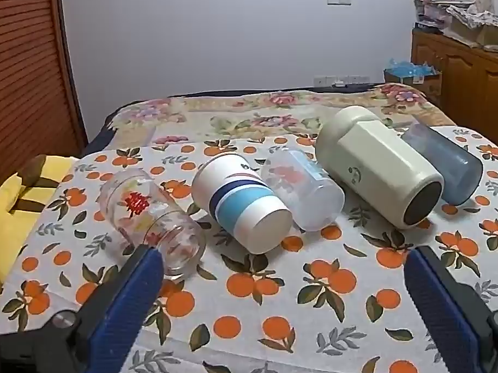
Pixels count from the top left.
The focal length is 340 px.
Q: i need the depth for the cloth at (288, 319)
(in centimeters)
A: Its depth is about 23.5cm.
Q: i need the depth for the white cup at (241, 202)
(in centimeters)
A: Its depth is about 28.3cm.
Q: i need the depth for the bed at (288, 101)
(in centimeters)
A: Its depth is about 144.9cm.
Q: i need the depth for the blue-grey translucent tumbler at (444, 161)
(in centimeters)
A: Its depth is about 34.7cm.
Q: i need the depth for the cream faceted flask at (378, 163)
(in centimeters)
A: Its depth is about 31.8cm.
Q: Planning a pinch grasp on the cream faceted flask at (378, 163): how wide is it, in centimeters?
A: About 7.4cm across.
